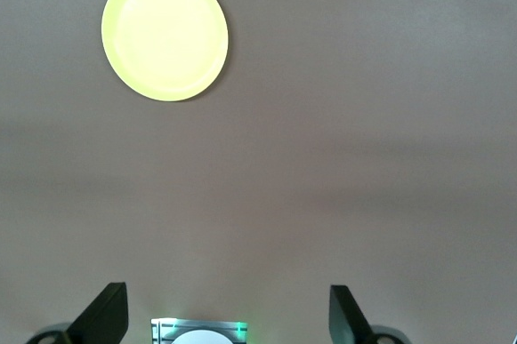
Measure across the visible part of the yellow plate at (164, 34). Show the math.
True size ≈ 18.9 cm
Edges: (101, 35), (228, 35)
Size in pixels = 228 − 101 = 127 px
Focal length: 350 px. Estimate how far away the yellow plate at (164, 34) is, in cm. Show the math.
Depth = focal length × true size ÷ size in pixels = 350 × 18.9 ÷ 127 = 52.1 cm
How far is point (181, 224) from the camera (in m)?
0.62
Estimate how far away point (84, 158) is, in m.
0.58
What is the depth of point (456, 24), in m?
0.52
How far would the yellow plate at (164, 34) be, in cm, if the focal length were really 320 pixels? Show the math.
Depth = focal length × true size ÷ size in pixels = 320 × 18.9 ÷ 127 = 47.6 cm
